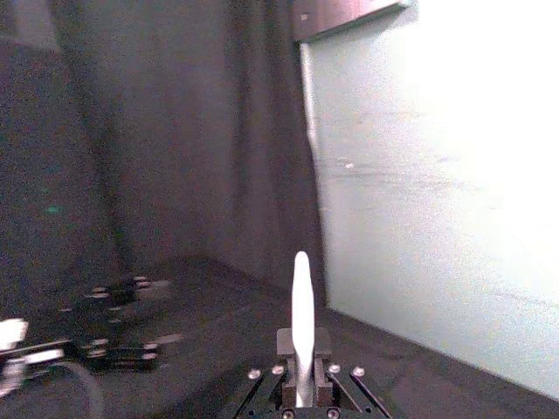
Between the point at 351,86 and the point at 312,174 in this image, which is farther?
the point at 312,174

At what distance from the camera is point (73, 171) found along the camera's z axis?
692mm

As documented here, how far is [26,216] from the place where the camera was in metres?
0.663

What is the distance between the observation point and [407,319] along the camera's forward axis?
79.2cm

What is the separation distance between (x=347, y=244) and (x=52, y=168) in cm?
67.5

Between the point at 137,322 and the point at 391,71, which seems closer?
the point at 137,322

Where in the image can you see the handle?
(301, 309)

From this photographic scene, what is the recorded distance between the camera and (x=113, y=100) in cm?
71.0

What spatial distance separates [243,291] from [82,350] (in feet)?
1.154

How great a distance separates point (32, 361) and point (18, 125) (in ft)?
1.693

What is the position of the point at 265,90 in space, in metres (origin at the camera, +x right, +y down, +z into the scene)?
(-0.031, -0.290, 0.828)

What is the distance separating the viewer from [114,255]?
2.544 feet

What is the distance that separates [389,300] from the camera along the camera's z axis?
2.685ft

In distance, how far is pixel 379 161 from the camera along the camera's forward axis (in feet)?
2.489

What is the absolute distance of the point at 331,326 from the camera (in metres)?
0.481

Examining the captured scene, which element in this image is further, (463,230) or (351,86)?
(351,86)

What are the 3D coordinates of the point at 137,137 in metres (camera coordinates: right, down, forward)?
(-0.309, -0.160, 0.750)

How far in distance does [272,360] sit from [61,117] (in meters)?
0.602
